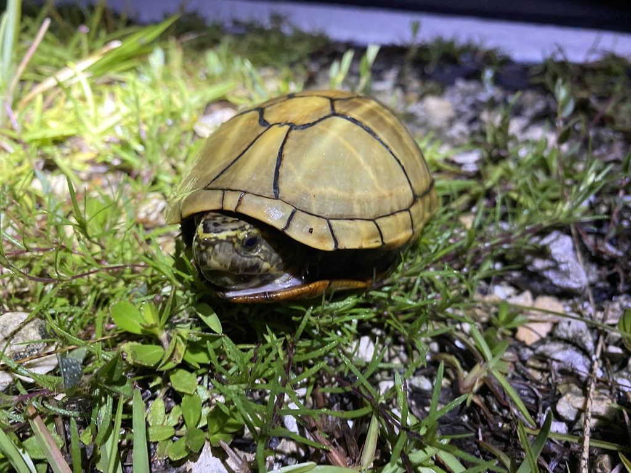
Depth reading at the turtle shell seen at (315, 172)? The turtle shell seen at (315, 172) sits about 0.176m away.
